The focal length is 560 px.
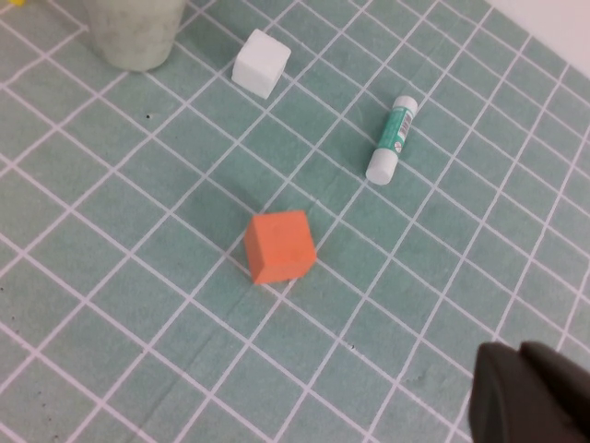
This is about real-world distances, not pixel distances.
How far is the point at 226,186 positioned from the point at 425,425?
218 millimetres

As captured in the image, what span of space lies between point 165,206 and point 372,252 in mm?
159

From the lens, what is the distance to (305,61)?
0.488 metres

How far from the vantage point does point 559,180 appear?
0.521m

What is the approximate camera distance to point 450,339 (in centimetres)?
41.5

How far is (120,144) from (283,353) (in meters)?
0.188

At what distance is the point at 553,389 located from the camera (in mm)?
92

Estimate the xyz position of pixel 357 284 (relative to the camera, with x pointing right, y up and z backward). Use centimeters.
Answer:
(5.1, -4.1, -41.1)

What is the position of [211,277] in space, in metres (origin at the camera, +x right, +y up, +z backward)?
(-0.052, -0.033, -0.380)

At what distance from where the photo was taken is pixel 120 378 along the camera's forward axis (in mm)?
338

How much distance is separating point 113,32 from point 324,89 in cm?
18.2

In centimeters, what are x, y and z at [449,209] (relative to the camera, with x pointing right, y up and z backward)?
(13.5, 1.7, -46.8)

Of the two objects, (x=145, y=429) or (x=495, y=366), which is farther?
(x=145, y=429)

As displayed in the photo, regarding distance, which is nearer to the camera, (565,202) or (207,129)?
(207,129)

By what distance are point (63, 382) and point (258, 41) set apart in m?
0.284

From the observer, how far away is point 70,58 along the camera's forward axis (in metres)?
0.419

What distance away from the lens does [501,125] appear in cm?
53.0

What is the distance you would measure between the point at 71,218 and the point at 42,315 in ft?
0.218

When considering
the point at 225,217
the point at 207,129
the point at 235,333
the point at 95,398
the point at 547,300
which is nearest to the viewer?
the point at 95,398

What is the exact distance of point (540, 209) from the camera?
0.499 metres

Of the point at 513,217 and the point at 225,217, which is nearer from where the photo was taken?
the point at 225,217

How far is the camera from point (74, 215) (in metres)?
0.371

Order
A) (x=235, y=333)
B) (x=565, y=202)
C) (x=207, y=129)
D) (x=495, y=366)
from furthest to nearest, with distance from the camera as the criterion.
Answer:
(x=565, y=202)
(x=207, y=129)
(x=235, y=333)
(x=495, y=366)
